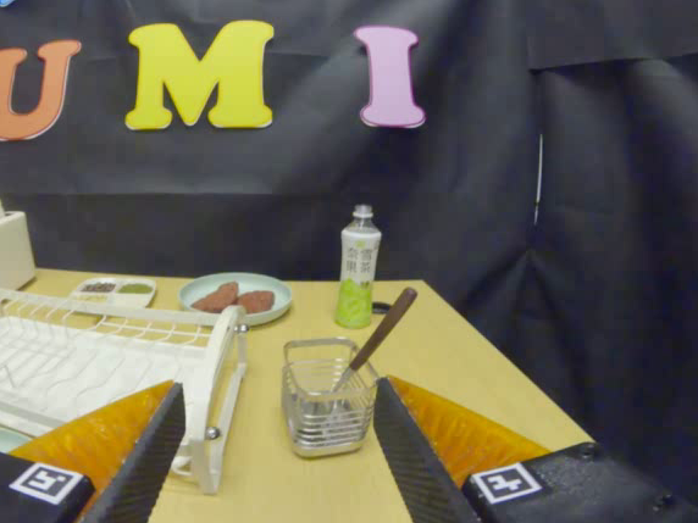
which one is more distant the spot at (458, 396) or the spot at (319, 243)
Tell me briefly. The spot at (319, 243) is more distant.
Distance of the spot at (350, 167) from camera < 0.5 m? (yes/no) No
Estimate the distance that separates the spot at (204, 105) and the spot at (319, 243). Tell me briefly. Straight line: 0.475 m.
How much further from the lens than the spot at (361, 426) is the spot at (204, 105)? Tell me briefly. 0.479 m behind.
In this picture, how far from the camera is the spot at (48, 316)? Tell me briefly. 0.492 m, roughly.
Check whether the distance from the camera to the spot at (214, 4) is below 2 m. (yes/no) Yes
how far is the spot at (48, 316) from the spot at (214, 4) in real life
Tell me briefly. It's about 0.897 m.
